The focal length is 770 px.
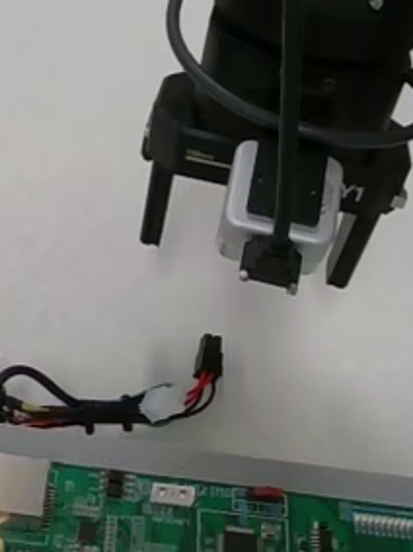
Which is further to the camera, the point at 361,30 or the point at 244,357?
the point at 244,357

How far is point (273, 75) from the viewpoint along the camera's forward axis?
31.7 centimetres

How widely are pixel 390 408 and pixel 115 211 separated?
0.21 m

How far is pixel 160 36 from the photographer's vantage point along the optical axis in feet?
2.06

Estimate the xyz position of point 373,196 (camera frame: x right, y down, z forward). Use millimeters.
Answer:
(75, -36, 359)

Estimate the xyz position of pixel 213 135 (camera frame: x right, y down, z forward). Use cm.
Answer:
(0.2, -6.2, 34.7)

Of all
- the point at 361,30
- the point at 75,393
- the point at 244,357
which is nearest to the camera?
the point at 361,30

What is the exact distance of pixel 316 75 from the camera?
1.031 ft

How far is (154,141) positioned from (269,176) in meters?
0.08

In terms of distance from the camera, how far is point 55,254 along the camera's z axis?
0.47 m

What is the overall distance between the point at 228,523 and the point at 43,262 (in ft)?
0.94

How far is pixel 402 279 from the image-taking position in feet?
1.69

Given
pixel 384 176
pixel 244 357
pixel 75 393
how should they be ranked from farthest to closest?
pixel 244 357
pixel 75 393
pixel 384 176

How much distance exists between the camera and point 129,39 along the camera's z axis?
618 millimetres

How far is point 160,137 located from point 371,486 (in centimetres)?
19.3

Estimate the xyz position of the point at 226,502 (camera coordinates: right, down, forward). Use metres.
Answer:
(0.006, 0.066, 0.218)

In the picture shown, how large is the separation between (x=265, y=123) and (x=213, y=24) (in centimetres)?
6.1

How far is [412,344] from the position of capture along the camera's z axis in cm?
48.1

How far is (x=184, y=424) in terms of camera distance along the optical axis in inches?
16.59

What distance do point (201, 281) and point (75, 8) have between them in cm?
28.4

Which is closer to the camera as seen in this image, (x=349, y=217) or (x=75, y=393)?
(x=349, y=217)

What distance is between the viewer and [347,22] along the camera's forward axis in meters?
0.30
